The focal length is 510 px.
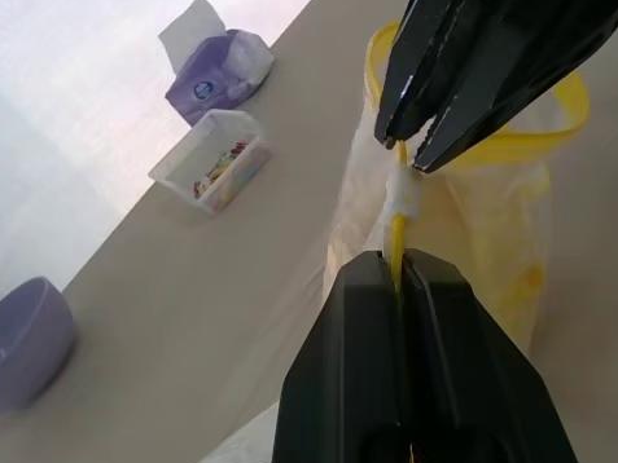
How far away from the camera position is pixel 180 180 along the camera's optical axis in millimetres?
518

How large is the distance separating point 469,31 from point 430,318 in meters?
0.054

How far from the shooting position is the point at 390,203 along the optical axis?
9.2 cm

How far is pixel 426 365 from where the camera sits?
6.5 cm

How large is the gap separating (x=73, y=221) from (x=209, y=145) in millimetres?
381

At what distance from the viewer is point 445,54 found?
0.092 m

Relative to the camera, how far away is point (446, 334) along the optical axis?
0.218 ft

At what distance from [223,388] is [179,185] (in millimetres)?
259

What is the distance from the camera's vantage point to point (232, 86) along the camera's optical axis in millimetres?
621

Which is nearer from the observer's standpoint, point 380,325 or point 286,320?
point 380,325

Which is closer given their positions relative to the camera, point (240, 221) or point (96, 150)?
point (240, 221)

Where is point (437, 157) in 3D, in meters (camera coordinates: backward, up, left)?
(-0.097, 0.014, -0.025)

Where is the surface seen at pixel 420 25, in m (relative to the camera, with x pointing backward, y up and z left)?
(-0.094, 0.039, -0.021)

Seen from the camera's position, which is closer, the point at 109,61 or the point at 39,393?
the point at 39,393

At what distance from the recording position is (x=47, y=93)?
75.2 centimetres

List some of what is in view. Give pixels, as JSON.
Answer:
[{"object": "clear plastic bag", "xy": [498, 216]}]

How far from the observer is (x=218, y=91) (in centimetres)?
62.8
